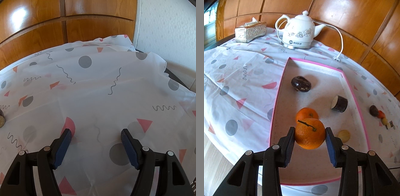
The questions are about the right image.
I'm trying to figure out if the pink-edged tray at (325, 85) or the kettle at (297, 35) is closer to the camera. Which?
pink-edged tray
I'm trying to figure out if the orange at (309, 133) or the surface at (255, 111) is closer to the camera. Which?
orange at (309, 133)
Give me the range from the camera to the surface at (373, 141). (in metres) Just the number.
0.178
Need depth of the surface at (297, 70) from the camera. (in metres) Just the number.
0.268
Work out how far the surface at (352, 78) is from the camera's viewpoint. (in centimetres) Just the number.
33.9
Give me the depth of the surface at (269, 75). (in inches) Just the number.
9.3
